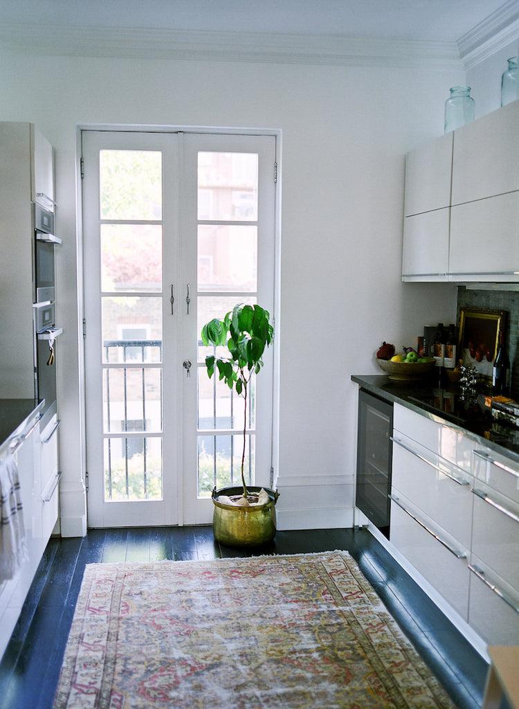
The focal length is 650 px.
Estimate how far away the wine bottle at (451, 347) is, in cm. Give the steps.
Edges: (452, 324), (449, 369)
Actual size ~ 24.8 cm
Size in the image = sqrt((452 - 449)**2 + (369 - 324)**2) = 45 px
Distance from the camera = focal length * actual size / size in the image = 650 * 24.8 / 45 = 358.2 cm
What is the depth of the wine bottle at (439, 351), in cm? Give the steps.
Edges: (442, 324), (439, 384)
Actual size ~ 34.4 cm
Size in the image = sqrt((442 - 439)**2 + (384 - 324)**2) = 60 px
Distance from the camera = focal length * actual size / size in the image = 650 * 34.4 / 60 = 372.7 cm
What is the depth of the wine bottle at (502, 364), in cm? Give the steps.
Edges: (502, 333), (499, 395)
Actual size ~ 30.5 cm
Size in the image = sqrt((502 - 499)**2 + (395 - 333)**2) = 62 px
Distance from the camera = focal length * actual size / size in the image = 650 * 30.5 / 62 = 319.8 cm
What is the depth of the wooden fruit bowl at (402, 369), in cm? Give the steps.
Edges: (377, 364), (435, 363)
Actual size ~ 31.2 cm
Size in the image = sqrt((435 - 377)**2 + (364 - 363)**2) = 58 px
Distance from the camera = focal length * actual size / size in the image = 650 * 31.2 / 58 = 349.7 cm
